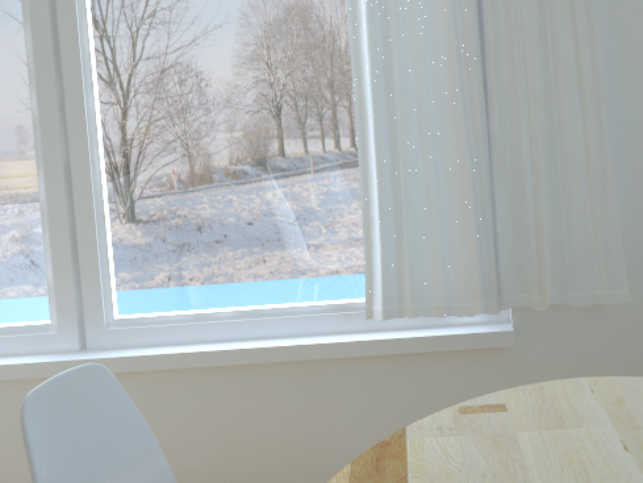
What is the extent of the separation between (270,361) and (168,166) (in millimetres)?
692

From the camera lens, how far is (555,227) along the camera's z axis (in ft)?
11.4

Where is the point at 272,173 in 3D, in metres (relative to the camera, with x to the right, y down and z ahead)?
(-0.16, -0.22, 3.72)

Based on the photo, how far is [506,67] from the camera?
3456mm

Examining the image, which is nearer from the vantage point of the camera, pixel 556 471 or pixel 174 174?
pixel 556 471

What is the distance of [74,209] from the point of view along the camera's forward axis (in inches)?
149

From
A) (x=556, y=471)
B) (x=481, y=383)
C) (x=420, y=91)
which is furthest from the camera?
(x=481, y=383)

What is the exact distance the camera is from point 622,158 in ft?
11.6

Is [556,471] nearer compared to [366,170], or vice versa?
[556,471]

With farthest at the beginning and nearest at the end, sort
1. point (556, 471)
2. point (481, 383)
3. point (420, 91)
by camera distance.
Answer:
point (481, 383) → point (420, 91) → point (556, 471)

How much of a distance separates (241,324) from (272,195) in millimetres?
421

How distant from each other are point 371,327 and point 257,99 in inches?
31.7

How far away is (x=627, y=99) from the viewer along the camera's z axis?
138 inches

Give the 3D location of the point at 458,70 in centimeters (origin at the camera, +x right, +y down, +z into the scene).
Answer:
(41, -50, 342)

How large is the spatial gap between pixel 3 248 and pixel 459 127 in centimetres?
153

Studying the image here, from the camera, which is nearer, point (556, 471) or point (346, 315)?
point (556, 471)

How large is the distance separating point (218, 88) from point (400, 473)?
6.43 feet

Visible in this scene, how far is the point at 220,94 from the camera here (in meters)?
3.68

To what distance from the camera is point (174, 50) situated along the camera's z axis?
3671mm

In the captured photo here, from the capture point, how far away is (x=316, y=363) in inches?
146

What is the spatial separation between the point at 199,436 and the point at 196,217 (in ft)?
2.24

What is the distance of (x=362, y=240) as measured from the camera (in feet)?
12.2

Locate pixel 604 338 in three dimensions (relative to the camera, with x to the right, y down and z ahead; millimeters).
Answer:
(866, 293, 3641)
